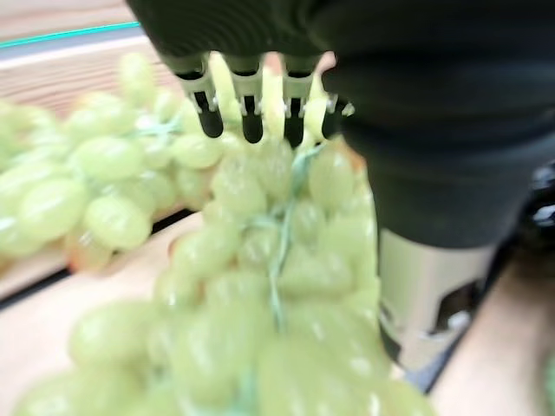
The point at (234, 23) — depth?
=> 6.7 cm
Could you work out the distance between the point at (109, 249) and the point at (343, 170)?
=> 15.7 cm
depth of the point at (109, 249)
=> 17.9 cm
Of the two, the point at (342, 284) and the point at (251, 131), which is closest to the camera?
=> the point at (342, 284)
Which is nearer to the camera, would you say: the point at (343, 170) or the point at (383, 202)?
=> the point at (383, 202)
At what distance from the camera does the point at (118, 380) appear?
=> 9.9 cm
Any idea how far the point at (234, 23) is from the point at (118, 380)?
=> 12.1 cm
need distance the point at (383, 202) to the point at (342, 284)
=> 5.5 cm
